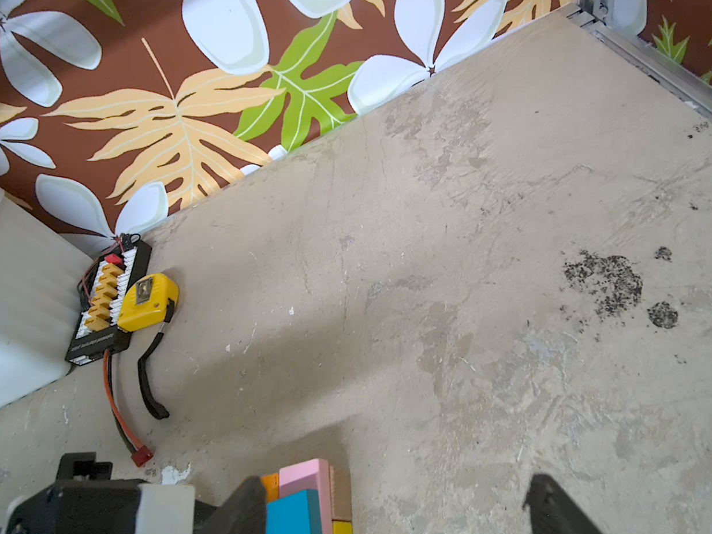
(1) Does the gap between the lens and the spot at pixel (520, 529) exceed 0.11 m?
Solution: yes
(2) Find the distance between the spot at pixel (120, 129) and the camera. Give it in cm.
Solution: Approximately 50.3 cm.
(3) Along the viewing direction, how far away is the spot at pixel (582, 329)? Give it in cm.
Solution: 27.0 cm or so.
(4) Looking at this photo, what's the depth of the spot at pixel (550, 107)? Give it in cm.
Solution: Approximately 39.2 cm.
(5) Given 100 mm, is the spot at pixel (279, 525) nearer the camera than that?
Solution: no
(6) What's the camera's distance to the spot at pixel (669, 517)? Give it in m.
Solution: The spot at pixel (669, 517) sits about 0.201 m away.
